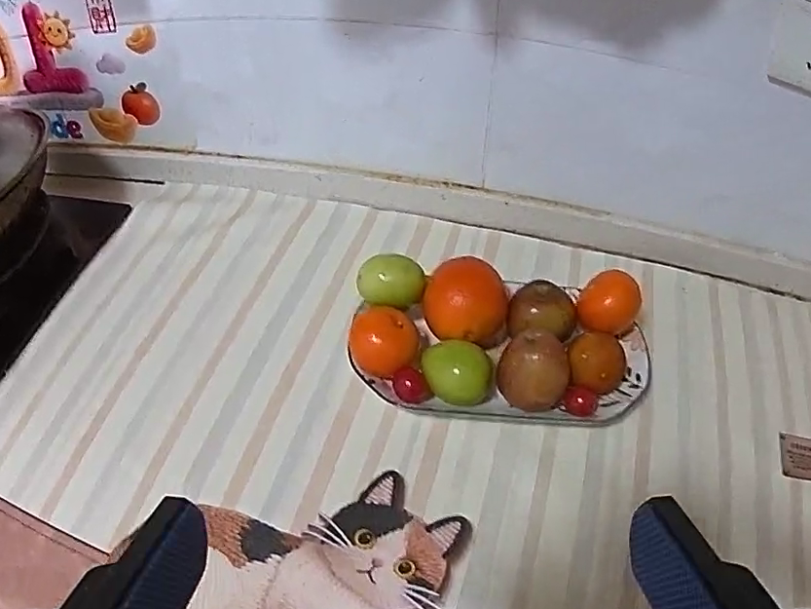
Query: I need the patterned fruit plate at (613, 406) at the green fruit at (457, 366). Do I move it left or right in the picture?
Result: left
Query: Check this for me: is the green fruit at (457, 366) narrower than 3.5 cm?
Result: no
